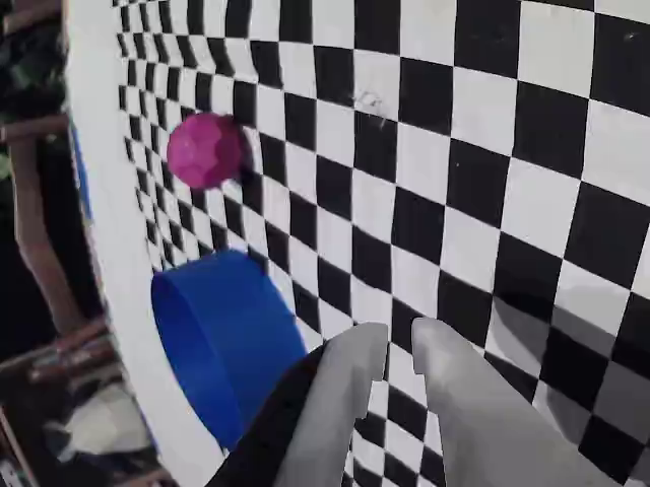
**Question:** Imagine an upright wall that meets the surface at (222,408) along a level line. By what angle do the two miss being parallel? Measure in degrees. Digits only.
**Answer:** 1

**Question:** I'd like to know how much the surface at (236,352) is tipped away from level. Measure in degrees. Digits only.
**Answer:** 89

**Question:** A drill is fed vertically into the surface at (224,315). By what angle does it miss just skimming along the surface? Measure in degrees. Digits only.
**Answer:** 1

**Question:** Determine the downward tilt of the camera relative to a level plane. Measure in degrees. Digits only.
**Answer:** 33

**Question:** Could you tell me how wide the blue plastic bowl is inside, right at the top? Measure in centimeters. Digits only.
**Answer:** 9.9

